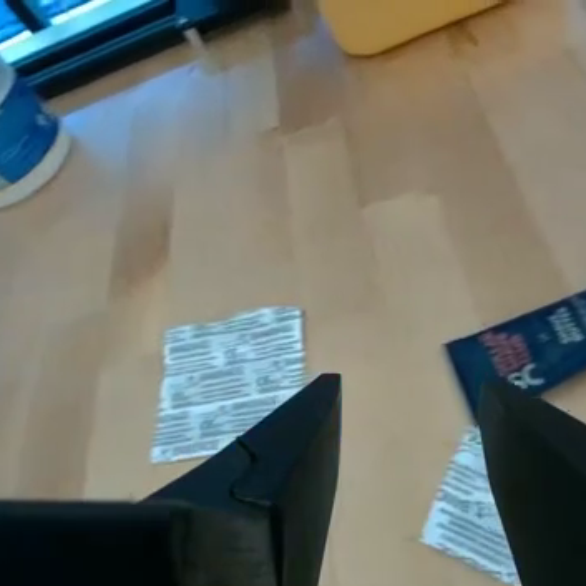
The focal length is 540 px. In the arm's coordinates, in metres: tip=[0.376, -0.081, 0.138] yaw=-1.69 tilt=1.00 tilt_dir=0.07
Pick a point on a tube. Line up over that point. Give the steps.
Tube: at (570, 329)
Going straight down, the gripper lands at: (484, 546)
Offset right in the image ≈ 0.052 m
Offset up in the image ≈ 0.082 m
Image right, in the arm's axes = (cos(yaw), sin(yaw)) = (cos(-1.69), sin(-1.69)) = (-0.119, -0.993)
Image up, in the arm's axes = (-sin(yaw), cos(yaw)) = (0.993, -0.119)
Move = offset right × image right + offset up × image up = 0.052 × (-0.119, -0.993) + 0.082 × (0.993, -0.119) = (0.075, -0.061) m
New position = tip + move = (0.376, -0.081) + (0.075, -0.061) = (0.451, -0.142) m
Distance to move = √(0.075² + (-0.061)²) = 0.097 m
Lined up to begin with (within 0.02 m)? 0.097 ≥ 0.02, so no
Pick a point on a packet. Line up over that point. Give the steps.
Packet: at (229, 380)
Going straight down, the gripper lands at: (484, 546)
Offset right in the image ≈ -0.129 m
Offset up in the image ≈ 0.095 m
Image right, in the arm's axes = (cos(yaw), sin(yaw)) = (cos(-1.69), sin(-1.69)) = (-0.119, -0.993)
Image up, in the arm's axes = (-sin(yaw), cos(yaw)) = (0.993, -0.119)
Move = offset right × image right + offset up × image up = -0.129 × (-0.119, -0.993) + 0.095 × (0.993, -0.119) = (0.110, 0.117) m
New position = tip + move = (0.376, -0.081) + (0.110, 0.117) = (0.486, 0.036) m
Distance to move = √(0.110² + 0.117²) = 0.161 m
Lined up to begin with (within 0.02 m)? 0.161 ≥ 0.02, so no
